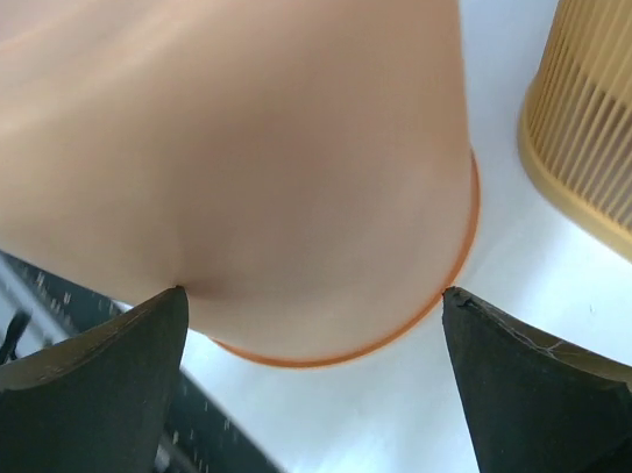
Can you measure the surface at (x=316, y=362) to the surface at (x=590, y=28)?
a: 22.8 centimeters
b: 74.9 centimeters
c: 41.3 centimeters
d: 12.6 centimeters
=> a
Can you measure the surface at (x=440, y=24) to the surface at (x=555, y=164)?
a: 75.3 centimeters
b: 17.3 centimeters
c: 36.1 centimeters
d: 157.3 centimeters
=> b
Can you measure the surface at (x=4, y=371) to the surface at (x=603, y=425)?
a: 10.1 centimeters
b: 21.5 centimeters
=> a
